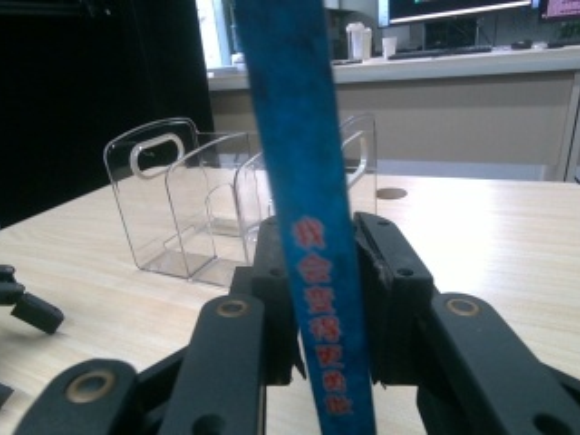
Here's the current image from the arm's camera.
- Find the distance between point (129, 298) and the camera.
- 39 centimeters
- Find the distance between point (191, 321) and the camera.
- 35 centimeters
- Find the distance between point (455, 80) and the camera.
- 152 centimeters
- Find the distance between point (120, 60) and the camera.
- 160 centimeters
- Find the distance between point (189, 77) and the camera.
- 165 centimeters
- Find the distance between point (559, 205) and the camera.
- 49 centimeters
